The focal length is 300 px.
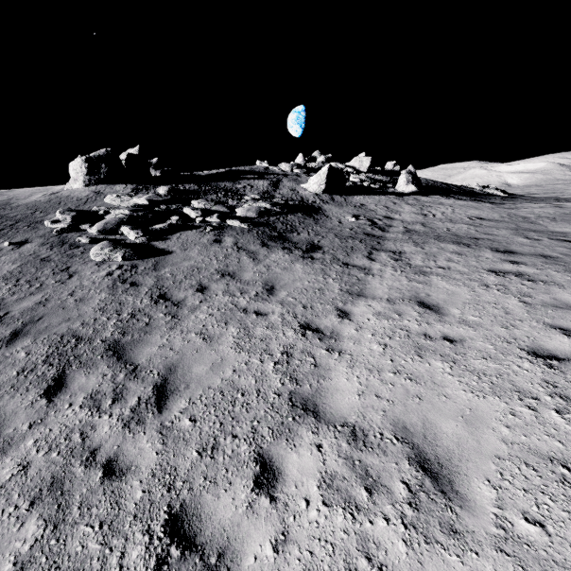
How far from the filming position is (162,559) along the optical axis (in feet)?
9.86

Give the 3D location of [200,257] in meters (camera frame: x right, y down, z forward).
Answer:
(-3.03, -1.01, 10.85)

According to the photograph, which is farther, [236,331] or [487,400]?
[236,331]

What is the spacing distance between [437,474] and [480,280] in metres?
6.22

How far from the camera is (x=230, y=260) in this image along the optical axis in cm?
1065

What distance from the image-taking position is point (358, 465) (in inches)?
144

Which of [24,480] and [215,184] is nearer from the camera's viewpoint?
[24,480]

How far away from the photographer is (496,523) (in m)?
2.90

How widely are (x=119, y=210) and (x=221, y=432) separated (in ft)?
43.5

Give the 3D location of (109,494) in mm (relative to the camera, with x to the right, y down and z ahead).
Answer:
(-2112, 2506, 3615)

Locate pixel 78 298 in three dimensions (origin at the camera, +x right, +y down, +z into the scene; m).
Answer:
(-5.54, 0.34, 8.12)

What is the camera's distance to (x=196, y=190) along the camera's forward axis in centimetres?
1980

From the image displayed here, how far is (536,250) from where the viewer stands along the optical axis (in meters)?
9.98

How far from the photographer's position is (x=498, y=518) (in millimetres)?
2932

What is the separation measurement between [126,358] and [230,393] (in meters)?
2.49

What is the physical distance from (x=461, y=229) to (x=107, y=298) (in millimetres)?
14058

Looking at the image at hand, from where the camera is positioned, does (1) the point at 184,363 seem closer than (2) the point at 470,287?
Yes

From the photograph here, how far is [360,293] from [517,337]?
3.52 meters

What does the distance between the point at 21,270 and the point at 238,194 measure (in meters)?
12.8

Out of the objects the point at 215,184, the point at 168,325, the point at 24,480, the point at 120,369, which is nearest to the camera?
the point at 24,480

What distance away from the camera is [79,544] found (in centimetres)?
317

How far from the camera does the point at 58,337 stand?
6575mm

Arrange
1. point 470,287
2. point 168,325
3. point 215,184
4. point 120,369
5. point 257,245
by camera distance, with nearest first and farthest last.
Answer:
point 120,369 < point 168,325 < point 470,287 < point 257,245 < point 215,184
